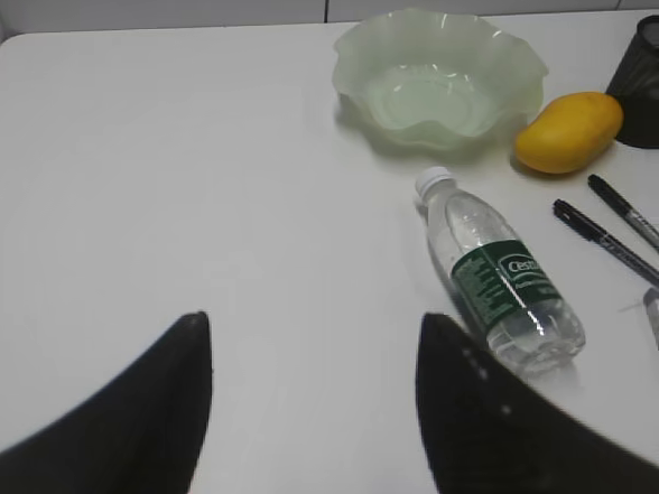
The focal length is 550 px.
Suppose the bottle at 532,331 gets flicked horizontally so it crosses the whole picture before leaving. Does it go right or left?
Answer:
left
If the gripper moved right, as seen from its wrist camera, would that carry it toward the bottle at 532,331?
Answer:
yes
